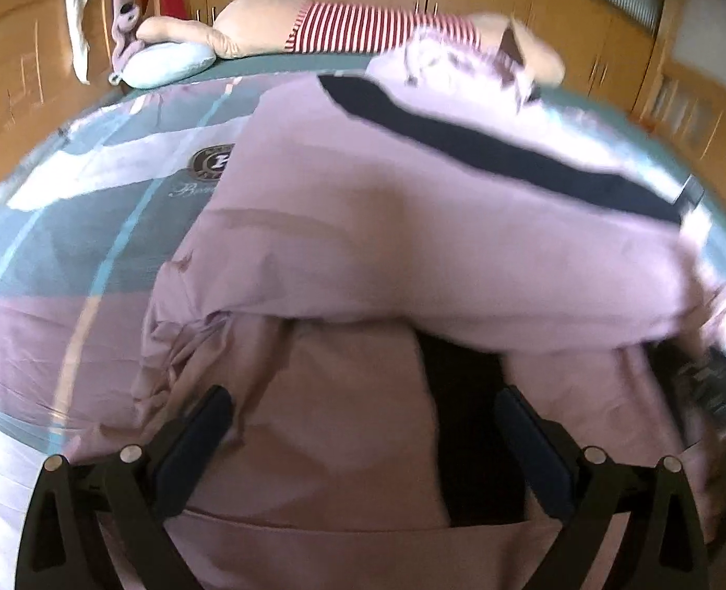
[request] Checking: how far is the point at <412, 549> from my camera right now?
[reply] 8.7 centimeters
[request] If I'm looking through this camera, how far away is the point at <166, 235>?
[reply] 21.3 centimeters
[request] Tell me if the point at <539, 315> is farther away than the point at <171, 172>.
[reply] no
